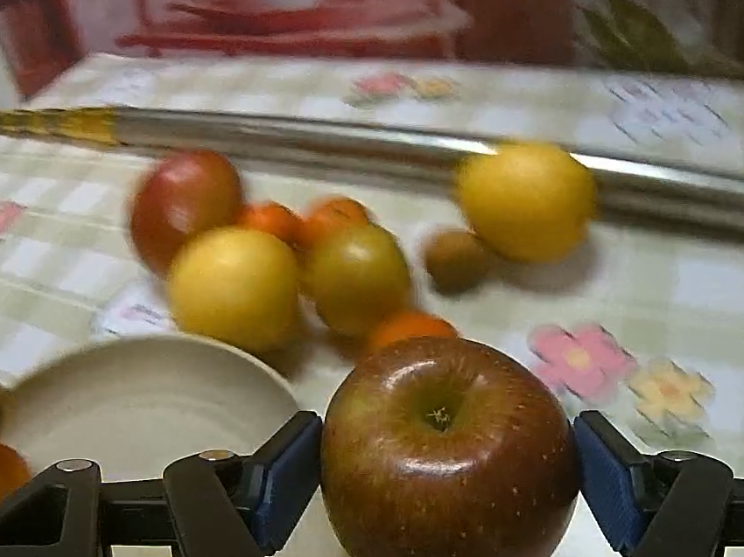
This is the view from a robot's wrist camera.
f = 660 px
The camera sees the dark red apple seen at (452,471) at a depth of 117 mm.
For the brown fruit seen at (457,258), the width is 28 mm.
From the viewpoint of this photo, the yellow fruit seen at (524,199) is 271 mm away.
